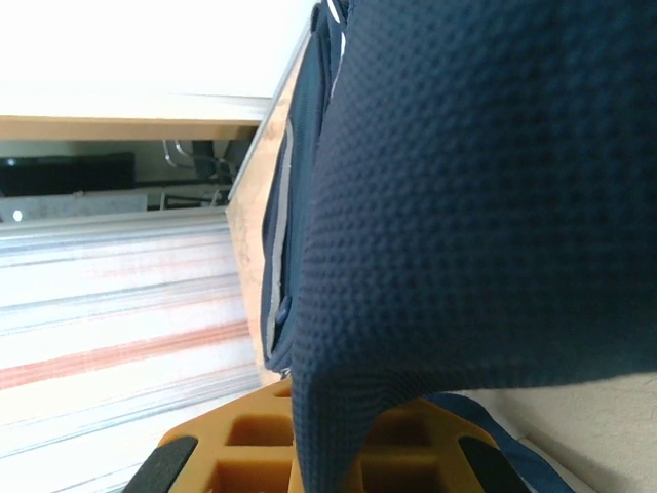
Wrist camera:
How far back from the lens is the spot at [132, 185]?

327.1 cm.

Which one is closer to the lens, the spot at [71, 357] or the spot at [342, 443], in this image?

The spot at [342, 443].

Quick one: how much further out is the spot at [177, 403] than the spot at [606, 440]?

54.3 cm.

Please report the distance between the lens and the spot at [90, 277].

74.8 cm.

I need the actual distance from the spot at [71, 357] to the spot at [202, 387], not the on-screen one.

23.3 cm.

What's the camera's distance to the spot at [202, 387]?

76.9 cm.

